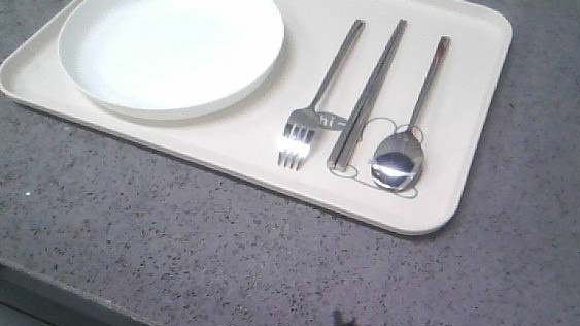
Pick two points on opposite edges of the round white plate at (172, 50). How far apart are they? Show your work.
Physical span ≈ 17.6 cm
Opposite edges: (59, 56), (277, 56)
Span in the image = 277 - 59 = 218 px
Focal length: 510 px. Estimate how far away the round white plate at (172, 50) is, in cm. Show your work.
Distance from the camera = focal length * physical span / span in the image = 510 * 17.6 / 218 = 41.2 cm
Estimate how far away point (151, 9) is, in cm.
47.0
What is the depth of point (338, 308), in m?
0.318
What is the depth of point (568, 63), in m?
0.454
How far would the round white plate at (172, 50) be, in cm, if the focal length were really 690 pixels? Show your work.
Distance from the camera = focal length * physical span / span in the image = 690 * 17.6 / 218 = 55.7 cm
